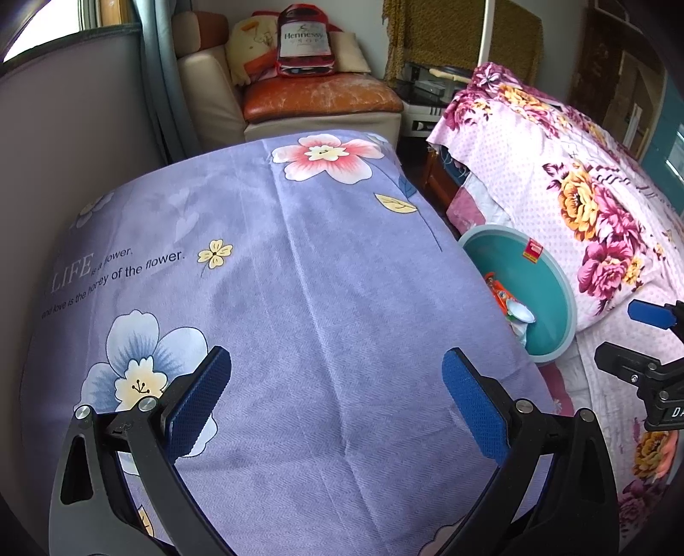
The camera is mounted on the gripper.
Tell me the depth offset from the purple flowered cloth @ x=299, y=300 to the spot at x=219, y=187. 9.4 centimeters
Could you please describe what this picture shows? A robot's black grippers with blue pads reach over a surface covered by a purple flowered cloth, with a teal bin, a pink and white floral cloth and a leather-look seat with cushions in the room beyond.
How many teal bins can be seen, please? Just one.
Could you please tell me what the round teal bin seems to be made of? It seems to be made of plastic.
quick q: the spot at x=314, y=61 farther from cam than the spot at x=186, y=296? yes
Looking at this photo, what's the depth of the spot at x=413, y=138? 125.8 centimeters
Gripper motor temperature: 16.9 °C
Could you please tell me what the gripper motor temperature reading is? It is 16.9 °C.
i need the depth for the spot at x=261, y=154 36.2 centimeters
